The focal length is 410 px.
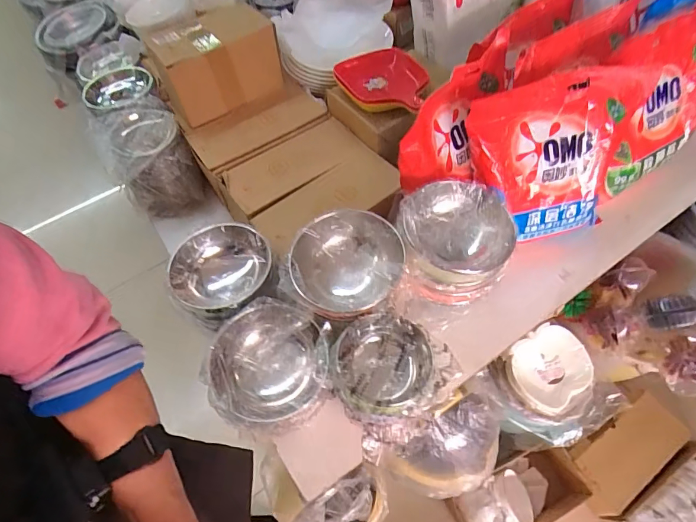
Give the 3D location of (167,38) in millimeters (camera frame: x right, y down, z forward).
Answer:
(-357, -440, 817)

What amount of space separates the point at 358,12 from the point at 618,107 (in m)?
0.605

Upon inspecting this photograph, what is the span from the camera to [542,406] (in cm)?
77.8

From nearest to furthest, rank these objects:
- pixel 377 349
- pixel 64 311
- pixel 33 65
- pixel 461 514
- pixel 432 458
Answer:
pixel 64 311 → pixel 377 349 → pixel 432 458 → pixel 461 514 → pixel 33 65

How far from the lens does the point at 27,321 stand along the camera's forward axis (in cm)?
27.2

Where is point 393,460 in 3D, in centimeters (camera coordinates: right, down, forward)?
(8.7, 38.4, 79.7)

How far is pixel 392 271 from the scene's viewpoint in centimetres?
57.1

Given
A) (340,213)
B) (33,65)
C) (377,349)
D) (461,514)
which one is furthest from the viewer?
(33,65)

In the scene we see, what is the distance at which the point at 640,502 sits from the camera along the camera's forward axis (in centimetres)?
90.9

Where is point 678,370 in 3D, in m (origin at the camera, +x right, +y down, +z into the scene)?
(0.581, 0.192, 0.728)

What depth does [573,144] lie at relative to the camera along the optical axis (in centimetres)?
67.2

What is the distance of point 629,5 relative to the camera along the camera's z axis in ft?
2.248

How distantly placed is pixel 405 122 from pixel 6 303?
25.27 inches

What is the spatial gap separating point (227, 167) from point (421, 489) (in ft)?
2.430

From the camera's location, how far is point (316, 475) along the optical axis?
0.610 m

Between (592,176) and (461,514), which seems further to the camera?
(461,514)

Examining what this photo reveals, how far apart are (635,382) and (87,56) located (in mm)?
1574

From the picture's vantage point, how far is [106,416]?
33.7 centimetres

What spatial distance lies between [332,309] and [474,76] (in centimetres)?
42.7

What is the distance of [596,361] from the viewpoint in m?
0.984

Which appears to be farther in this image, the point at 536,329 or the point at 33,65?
the point at 33,65

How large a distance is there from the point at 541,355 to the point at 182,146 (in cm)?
83.0

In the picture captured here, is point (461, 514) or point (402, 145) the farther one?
point (461, 514)
